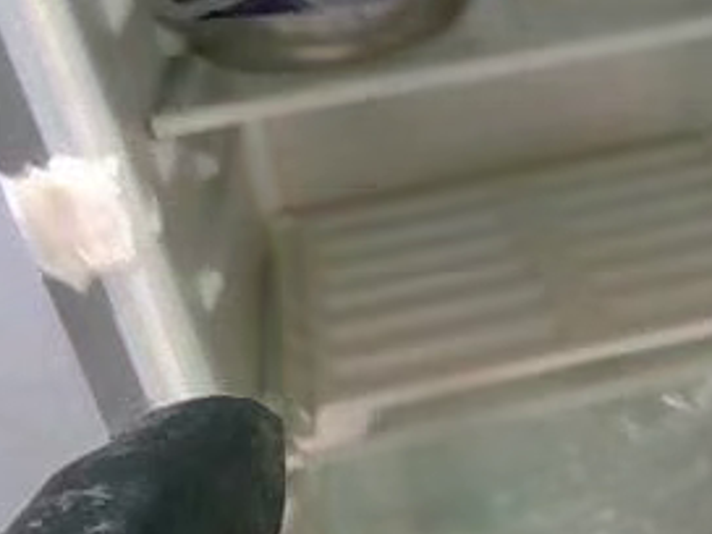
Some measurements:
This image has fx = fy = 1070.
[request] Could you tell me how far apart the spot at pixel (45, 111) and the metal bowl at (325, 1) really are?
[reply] 16.1 centimeters
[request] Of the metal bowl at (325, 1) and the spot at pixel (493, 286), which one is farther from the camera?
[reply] The spot at pixel (493, 286)
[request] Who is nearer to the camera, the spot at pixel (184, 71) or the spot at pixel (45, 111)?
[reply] The spot at pixel (45, 111)
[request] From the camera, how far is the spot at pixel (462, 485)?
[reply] 57.5 centimeters
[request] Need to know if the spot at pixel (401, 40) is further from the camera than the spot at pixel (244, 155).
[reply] No
